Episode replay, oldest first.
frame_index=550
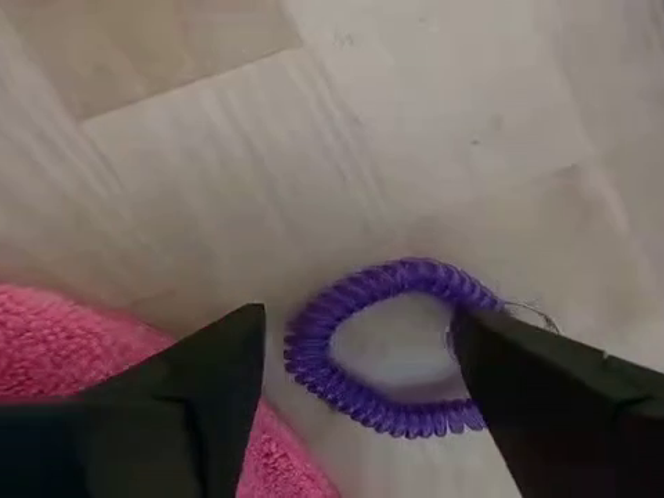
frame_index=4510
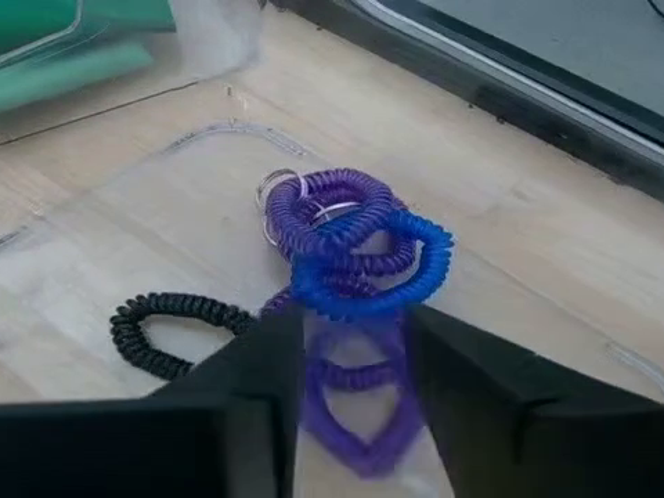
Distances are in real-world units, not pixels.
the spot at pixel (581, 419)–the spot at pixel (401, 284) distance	128 mm
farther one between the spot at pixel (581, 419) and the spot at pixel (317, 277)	the spot at pixel (317, 277)
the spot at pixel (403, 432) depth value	182 mm
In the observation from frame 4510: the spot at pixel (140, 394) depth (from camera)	175 mm
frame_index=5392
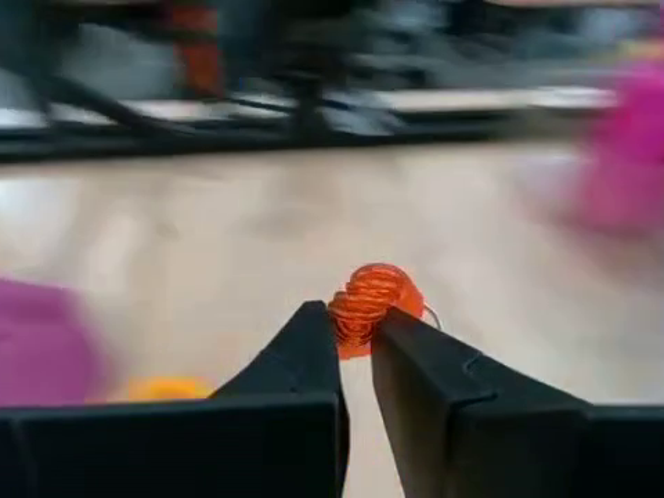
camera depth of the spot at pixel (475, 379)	70 mm
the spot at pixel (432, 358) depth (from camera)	78 mm
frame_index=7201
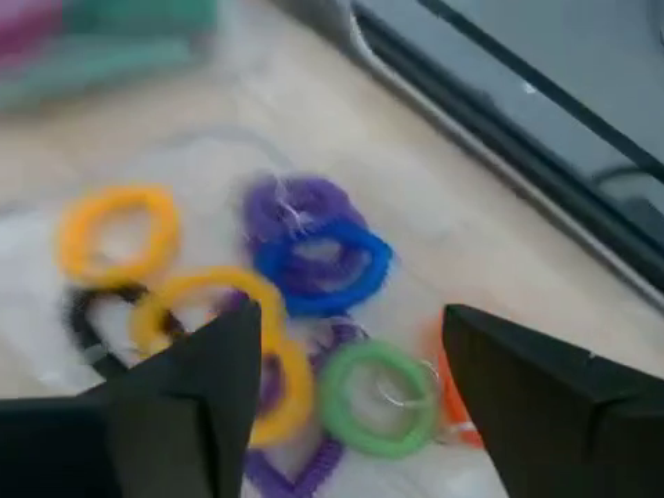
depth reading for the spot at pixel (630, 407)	57 mm
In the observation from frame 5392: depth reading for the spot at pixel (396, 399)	92 mm
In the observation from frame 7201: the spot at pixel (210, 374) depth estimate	65 mm
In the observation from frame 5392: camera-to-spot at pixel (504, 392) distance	66 mm
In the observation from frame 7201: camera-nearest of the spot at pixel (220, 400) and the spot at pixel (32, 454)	the spot at pixel (32, 454)
